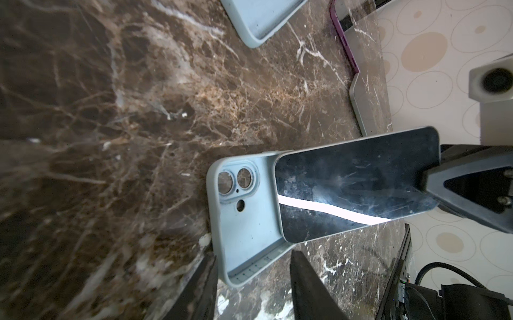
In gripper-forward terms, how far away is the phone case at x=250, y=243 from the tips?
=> 2.6 centimeters along the approach axis.
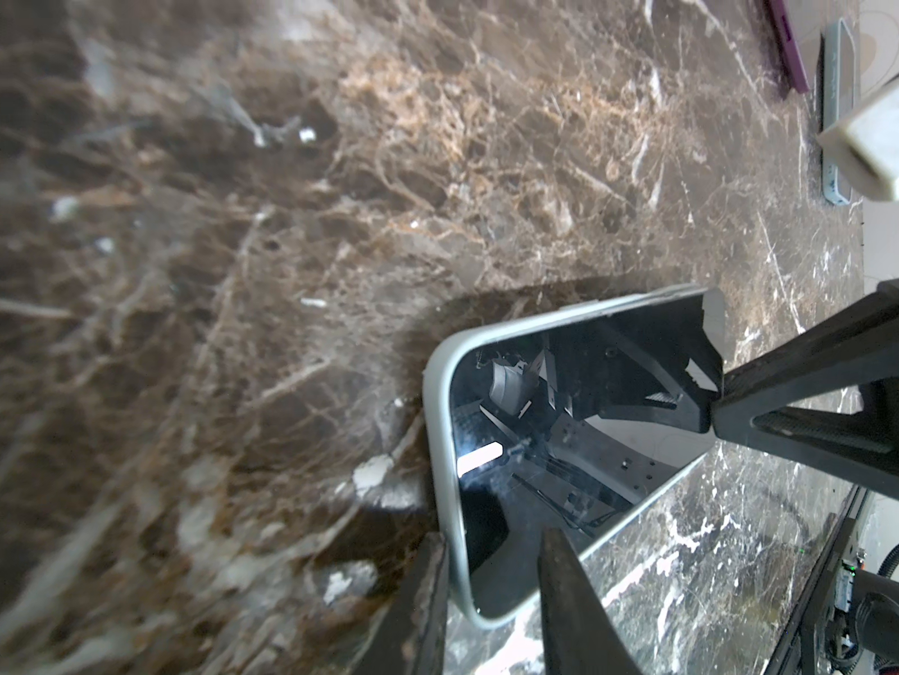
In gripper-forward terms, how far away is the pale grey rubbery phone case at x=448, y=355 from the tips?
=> 1.7 centimeters along the approach axis.
